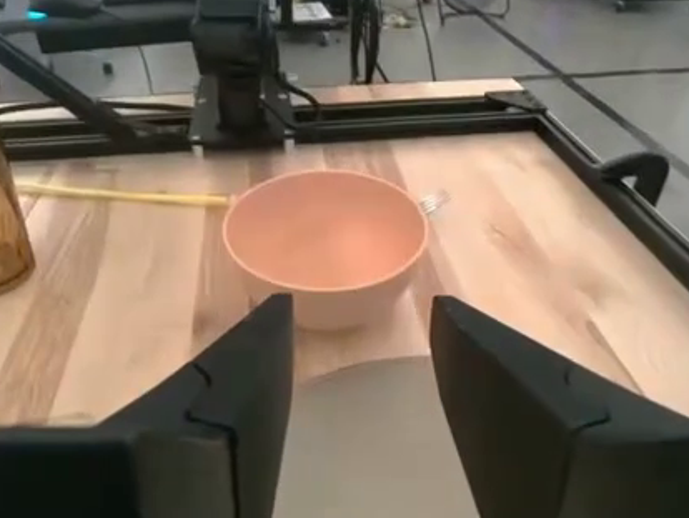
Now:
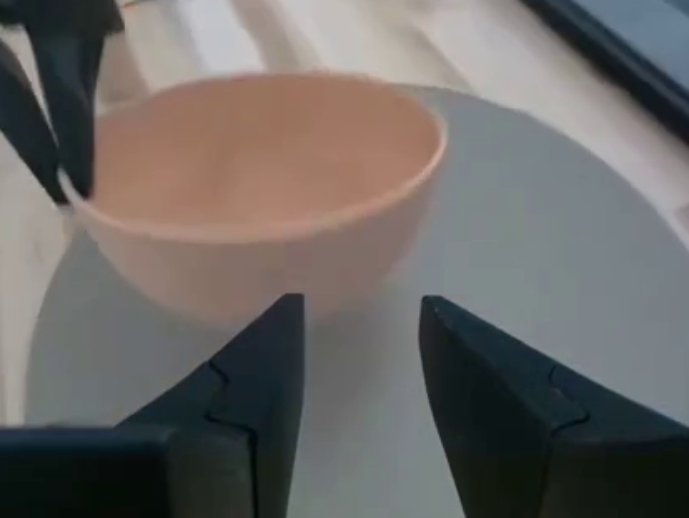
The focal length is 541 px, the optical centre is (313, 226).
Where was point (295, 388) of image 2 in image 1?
on the gripper
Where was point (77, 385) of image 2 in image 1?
out of view
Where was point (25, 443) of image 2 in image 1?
on the gripper
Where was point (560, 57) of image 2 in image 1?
out of view
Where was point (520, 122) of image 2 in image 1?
out of view
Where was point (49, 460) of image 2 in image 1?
on the gripper
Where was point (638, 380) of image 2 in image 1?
out of view
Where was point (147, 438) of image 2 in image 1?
on the gripper
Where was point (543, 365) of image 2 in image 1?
on the gripper
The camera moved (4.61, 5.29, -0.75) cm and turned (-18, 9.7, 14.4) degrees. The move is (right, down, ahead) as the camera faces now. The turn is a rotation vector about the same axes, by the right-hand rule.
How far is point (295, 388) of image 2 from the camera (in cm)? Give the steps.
Same point in image 1: it moves with the camera, so can't triangulate
Depth ≈ 8.8 cm
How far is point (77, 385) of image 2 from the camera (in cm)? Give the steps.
Same point in image 1: out of view, so can't triangulate
Depth ≈ 28.3 cm
